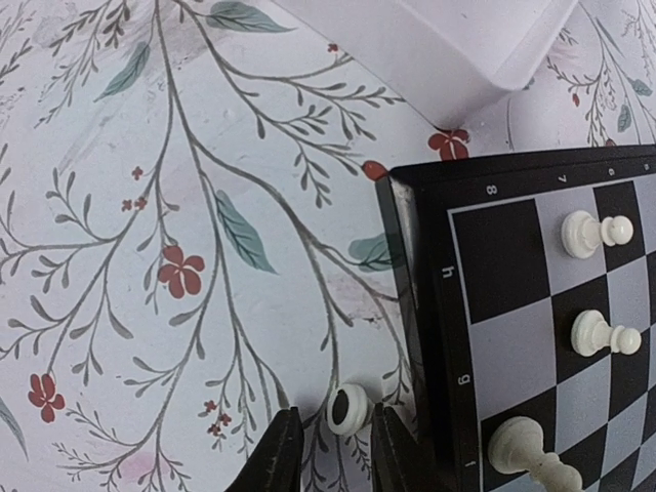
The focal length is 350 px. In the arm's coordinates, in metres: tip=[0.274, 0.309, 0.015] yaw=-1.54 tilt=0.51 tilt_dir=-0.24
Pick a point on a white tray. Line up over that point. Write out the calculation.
White tray: pixel (452, 55)
Where the gripper would land: (332, 417)
Offset right in the picture ≈ 0.029 m
Offset up in the picture ≈ 0.097 m
Picture right, in the arm's axes = (cos(yaw), sin(yaw)) = (cos(-1.54), sin(-1.54)) = (0.031, -1.000)
Picture up, in the arm's axes = (-sin(yaw), cos(yaw)) = (1.000, 0.031)
Move = offset right × picture right + offset up × picture up = 0.029 × (0.031, -1.000) + 0.097 × (1.000, 0.031) = (0.098, -0.026) m
New position = tip + move = (0.274, 0.309) + (0.098, -0.026) = (0.372, 0.283) m
Distance to move = √(0.098² + (-0.026)²) = 0.101 m
Lined up already (within 0.02 m)? 0.101 ≥ 0.02, so no
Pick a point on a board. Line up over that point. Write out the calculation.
Board: pixel (493, 291)
Where the gripper would land: (332, 417)
Offset right in the picture ≈ 0.046 m
Offset up in the picture ≈ 0.037 m
Picture right, in the arm's axes = (cos(yaw), sin(yaw)) = (cos(-1.54), sin(-1.54)) = (0.031, -1.000)
Picture up, in the arm's axes = (-sin(yaw), cos(yaw)) = (1.000, 0.031)
Move = offset right × picture right + offset up × picture up = 0.046 × (0.031, -1.000) + 0.037 × (1.000, 0.031) = (0.038, -0.045) m
New position = tip + move = (0.274, 0.309) + (0.038, -0.045) = (0.312, 0.264) m
Distance to move = √(0.038² + (-0.045)²) = 0.059 m
Lined up already (within 0.02 m)? 0.059 ≥ 0.02, so no
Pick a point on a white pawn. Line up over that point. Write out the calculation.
White pawn: pixel (516, 451)
Where the gripper would land: (332, 417)
Offset right in the picture ≈ 0.052 m
Offset up in the picture ≈ -0.012 m
Picture right, in the arm's axes = (cos(yaw), sin(yaw)) = (cos(-1.54), sin(-1.54)) = (0.031, -1.000)
Picture up, in the arm's axes = (-sin(yaw), cos(yaw)) = (1.000, 0.031)
Move = offset right × picture right + offset up × picture up = 0.052 × (0.031, -1.000) + (-0.012) × (1.000, 0.031) = (-0.010, -0.052) m
New position = tip + move = (0.274, 0.309) + (-0.010, -0.052) = (0.264, 0.257) m
Distance to move = √((-0.010)² + (-0.052)²) = 0.053 m
Lined up already (within 0.02 m)? 0.053 ≥ 0.02, so no
